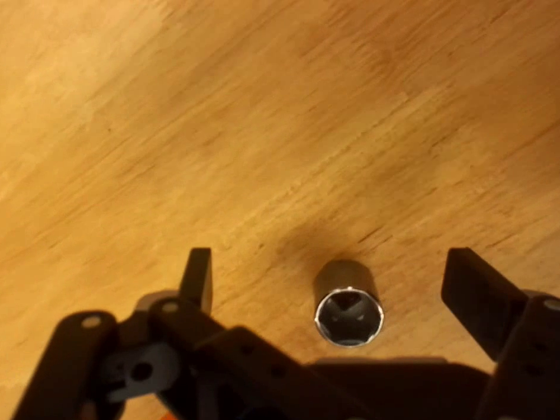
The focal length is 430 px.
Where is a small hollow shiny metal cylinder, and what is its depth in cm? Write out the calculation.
Location: (348, 305)
Edges: (348, 260), (349, 346)
Size in the image = √((349 - 348)² + (346 - 260)²) = 86 px
Physical size ≈ 3.7 cm
Distance = focal length × physical size / size in the image = 430 × 3.7 / 86 = 18.5 cm
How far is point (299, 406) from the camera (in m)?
0.073
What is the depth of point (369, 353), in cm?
20.7
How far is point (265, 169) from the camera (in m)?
0.190
